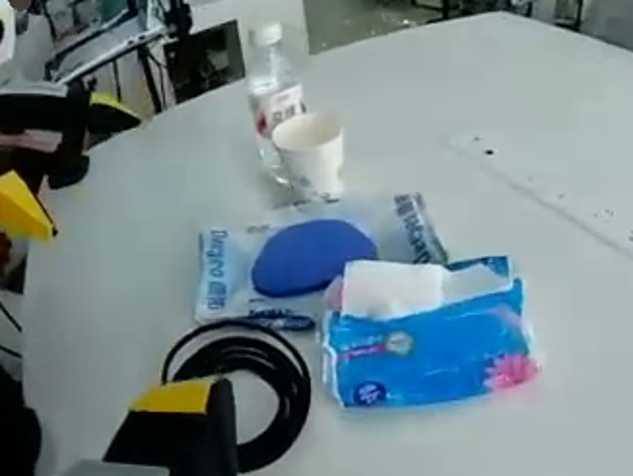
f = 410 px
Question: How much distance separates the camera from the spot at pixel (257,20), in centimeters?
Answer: 208.1 centimeters

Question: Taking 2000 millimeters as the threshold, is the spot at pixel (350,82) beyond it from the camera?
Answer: no

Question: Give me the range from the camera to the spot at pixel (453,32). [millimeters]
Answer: 831 millimeters

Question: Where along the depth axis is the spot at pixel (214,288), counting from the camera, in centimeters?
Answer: 35.7 centimeters

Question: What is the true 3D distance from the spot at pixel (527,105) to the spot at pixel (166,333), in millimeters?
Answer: 549 millimeters

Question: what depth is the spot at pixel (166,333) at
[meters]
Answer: 0.356 meters

